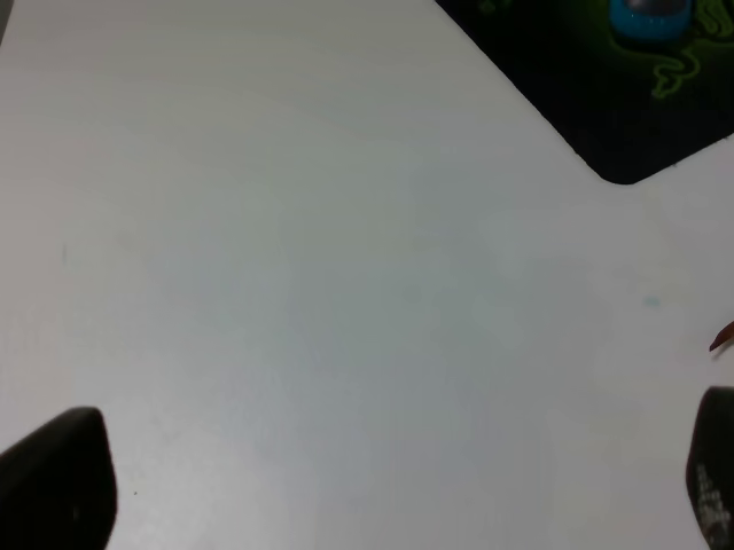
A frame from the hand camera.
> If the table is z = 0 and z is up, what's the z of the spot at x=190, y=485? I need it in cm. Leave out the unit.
0.0
